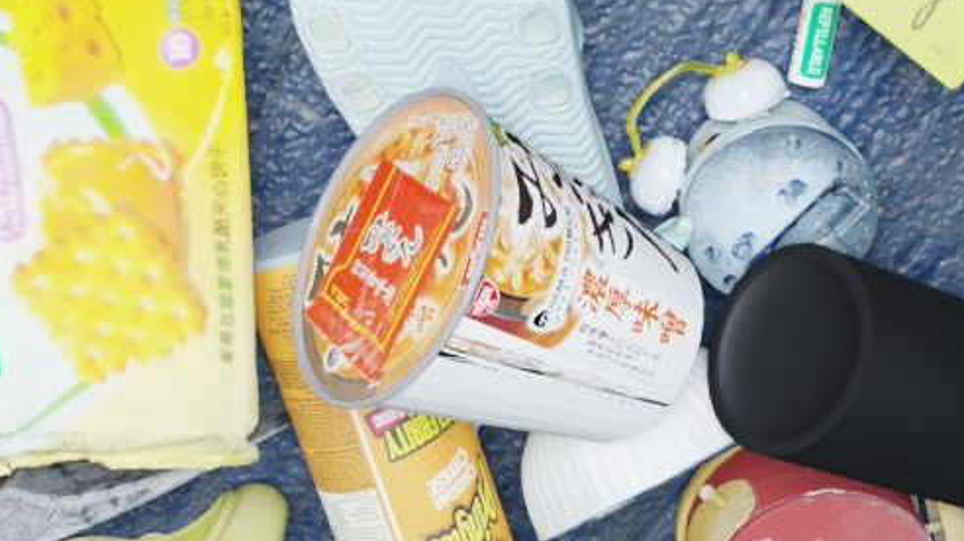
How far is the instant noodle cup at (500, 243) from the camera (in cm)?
69.2
